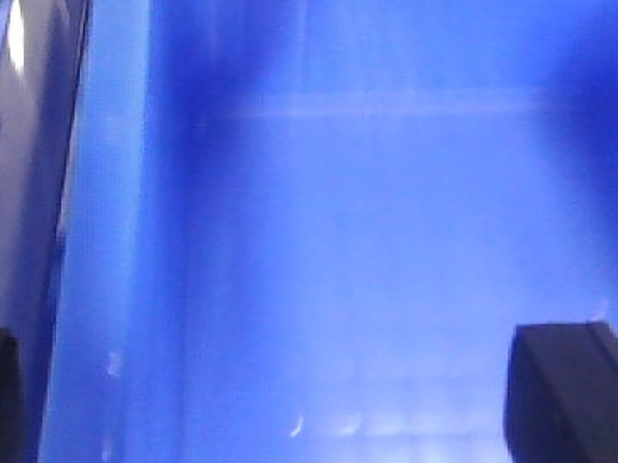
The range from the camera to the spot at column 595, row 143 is 0.410m.
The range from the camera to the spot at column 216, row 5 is 0.350m.
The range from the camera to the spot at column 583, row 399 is 0.098m.
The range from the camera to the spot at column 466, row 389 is 0.339m.
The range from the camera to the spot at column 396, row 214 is 0.380m.
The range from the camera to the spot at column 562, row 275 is 0.369m.
